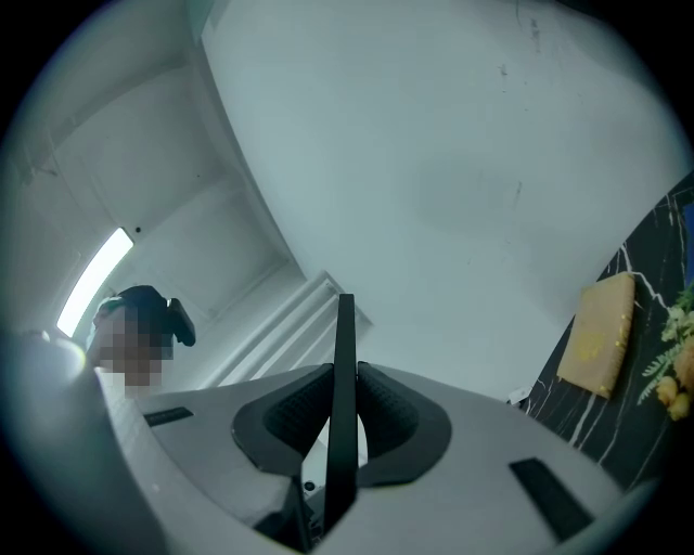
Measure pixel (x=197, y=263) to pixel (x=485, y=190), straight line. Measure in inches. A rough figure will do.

97 in

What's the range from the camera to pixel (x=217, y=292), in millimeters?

1803 mm

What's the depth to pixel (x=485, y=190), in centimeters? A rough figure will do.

32 cm

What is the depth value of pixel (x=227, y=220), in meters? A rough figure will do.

1.67 m

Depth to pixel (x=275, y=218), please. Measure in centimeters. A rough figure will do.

131 cm

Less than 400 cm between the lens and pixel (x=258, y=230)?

yes

